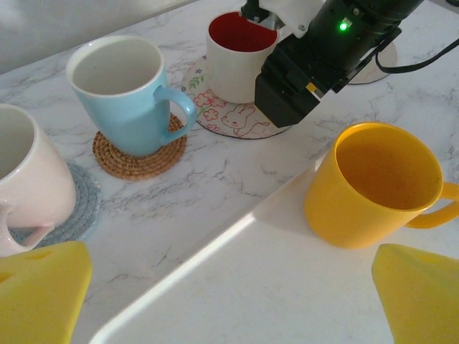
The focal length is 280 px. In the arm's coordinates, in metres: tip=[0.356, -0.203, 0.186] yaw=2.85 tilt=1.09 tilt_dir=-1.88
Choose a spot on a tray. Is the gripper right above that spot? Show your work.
Tray: pixel (251, 294)
Going straight down, the gripper lands at: (224, 314)
Error right in the image ≈ 0.024 m
Error up in the image ≈ 0.017 m
Image right, in the arm's axes = (cos(yaw), sin(yaw)) = (cos(2.85), sin(2.85)) = (-0.958, 0.287)
Image up, in the arm's axes = (-sin(yaw), cos(yaw)) = (-0.287, -0.958)
Move = error right × image right + error up × image up = 0.024 × (-0.958, 0.287) + 0.017 × (-0.287, -0.958) = (-0.028, -0.009) m
Goal = tip + move = (0.356, -0.203) + (-0.028, -0.009) = (0.328, -0.212) m
Length of the move = √((-0.028)² + (-0.009)²) = 0.029 m
Lined up (within 0.02 m)? 0.029 ≥ 0.02, so no
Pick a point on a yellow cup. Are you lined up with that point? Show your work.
Yellow cup: pixel (376, 183)
Going straight down, the gripper lands at: (224, 314)
Error right in the image ≈ 0.146 m
Error up in the image ≈ 0.113 m
Image right, in the arm's axes = (cos(yaw), sin(yaw)) = (cos(2.85), sin(2.85)) = (-0.958, 0.287)
Image up, in the arm's axes = (-sin(yaw), cos(yaw)) = (-0.287, -0.958)
Move = error right × image right + error up × image up = 0.146 × (-0.958, 0.287) + 0.113 × (-0.287, -0.958) = (-0.172, -0.066) m
Goal = tip + move = (0.356, -0.203) + (-0.172, -0.066) = (0.184, -0.269) m
Length of the move = √((-0.172)² + (-0.066)²) = 0.184 m
Lined up (within 0.02 m)? 0.184 ≥ 0.02, so no
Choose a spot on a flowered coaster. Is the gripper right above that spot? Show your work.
Flowered coaster: pixel (215, 118)
Going straight down, the gripper lands at: (224, 314)
Error right in the image ≈ -0.015 m
Error up in the image ≈ 0.222 m
Image right, in the arm's axes = (cos(yaw), sin(yaw)) = (cos(2.85), sin(2.85)) = (-0.958, 0.287)
Image up, in the arm's axes = (-sin(yaw), cos(yaw)) = (-0.287, -0.958)
Move = error right × image right + error up × image up = -0.015 × (-0.958, 0.287) + 0.222 × (-0.287, -0.958) = (-0.049, -0.217) m
Goal = tip + move = (0.356, -0.203) + (-0.049, -0.217) = (0.307, -0.420) m
Length of the move = √((-0.049)² + (-0.217)²) = 0.222 m
Lined up (within 0.02 m)? 0.222 ≥ 0.02, so no
